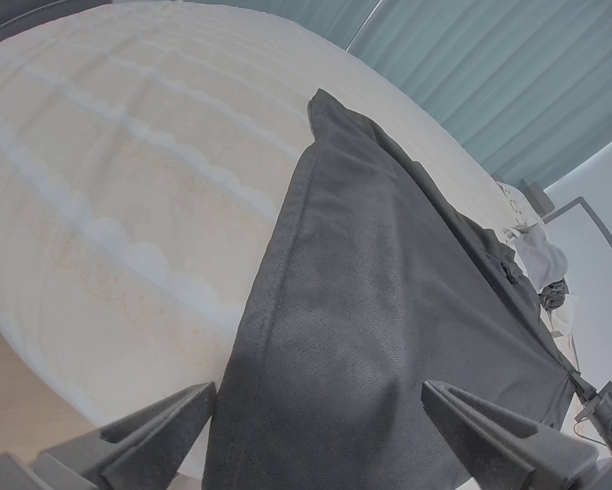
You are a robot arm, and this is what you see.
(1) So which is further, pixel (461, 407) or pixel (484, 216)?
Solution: Pixel (484, 216).
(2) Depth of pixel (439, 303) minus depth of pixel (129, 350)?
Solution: 9.9cm.
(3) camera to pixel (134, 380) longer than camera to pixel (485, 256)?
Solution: No.
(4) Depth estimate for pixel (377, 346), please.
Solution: 12.3cm.
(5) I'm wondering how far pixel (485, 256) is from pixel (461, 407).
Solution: 28.7cm.
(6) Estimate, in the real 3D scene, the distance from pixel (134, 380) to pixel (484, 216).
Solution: 64.1cm.
